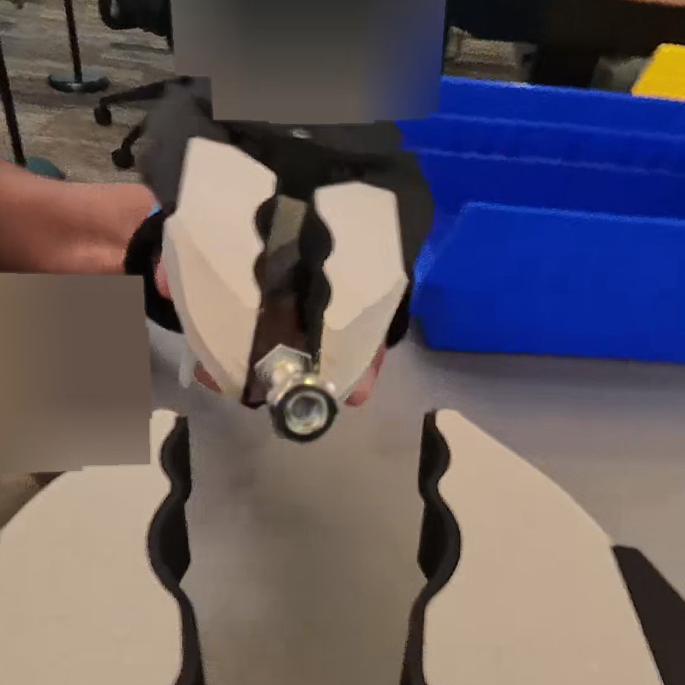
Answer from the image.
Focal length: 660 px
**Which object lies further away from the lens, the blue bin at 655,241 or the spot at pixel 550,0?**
spot at pixel 550,0

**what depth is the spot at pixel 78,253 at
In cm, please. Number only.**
35.8

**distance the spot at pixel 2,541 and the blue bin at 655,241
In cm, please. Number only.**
37.6

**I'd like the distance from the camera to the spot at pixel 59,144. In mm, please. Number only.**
2430

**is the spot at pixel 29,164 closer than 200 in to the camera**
yep

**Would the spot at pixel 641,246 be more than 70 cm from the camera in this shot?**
nope

